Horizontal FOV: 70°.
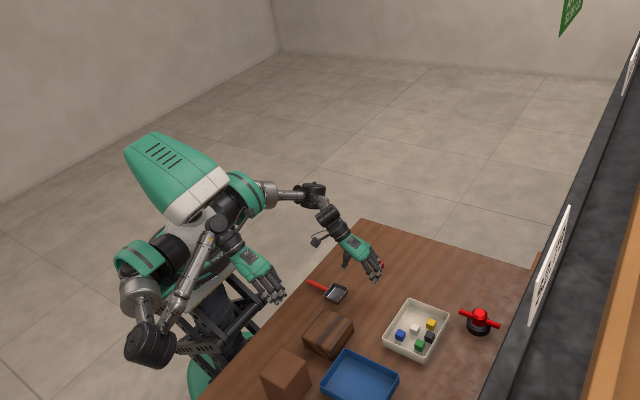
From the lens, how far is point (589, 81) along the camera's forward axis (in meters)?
4.345

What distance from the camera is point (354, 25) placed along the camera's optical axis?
5.511 m

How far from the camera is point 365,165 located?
3702 mm

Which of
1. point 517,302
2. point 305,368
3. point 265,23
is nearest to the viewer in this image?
point 305,368

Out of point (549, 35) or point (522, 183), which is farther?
point (549, 35)

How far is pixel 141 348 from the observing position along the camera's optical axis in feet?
3.422

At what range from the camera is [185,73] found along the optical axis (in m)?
5.252

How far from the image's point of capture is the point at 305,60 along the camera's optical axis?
5.969 metres

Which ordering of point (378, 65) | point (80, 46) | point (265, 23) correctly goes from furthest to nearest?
point (265, 23) > point (378, 65) > point (80, 46)

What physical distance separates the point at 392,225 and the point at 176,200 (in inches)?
79.23

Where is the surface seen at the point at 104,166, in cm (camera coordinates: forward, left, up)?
(433.7, 204.1, 31.7)

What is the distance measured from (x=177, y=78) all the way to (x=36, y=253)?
2.579 meters

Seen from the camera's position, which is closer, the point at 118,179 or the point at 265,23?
the point at 118,179

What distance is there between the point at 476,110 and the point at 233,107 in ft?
8.343

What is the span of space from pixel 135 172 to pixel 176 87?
4253 millimetres

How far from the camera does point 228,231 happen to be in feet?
3.829

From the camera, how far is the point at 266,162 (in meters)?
3.966

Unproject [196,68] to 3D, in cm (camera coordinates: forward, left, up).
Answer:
(535.9, 144.6, 153.9)

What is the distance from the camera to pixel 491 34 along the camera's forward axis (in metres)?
4.652

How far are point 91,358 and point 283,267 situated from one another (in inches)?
46.18

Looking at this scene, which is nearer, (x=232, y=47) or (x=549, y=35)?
(x=549, y=35)

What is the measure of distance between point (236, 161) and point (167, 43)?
1875 millimetres

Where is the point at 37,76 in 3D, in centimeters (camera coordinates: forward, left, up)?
(400.9, 247.4, 108.1)
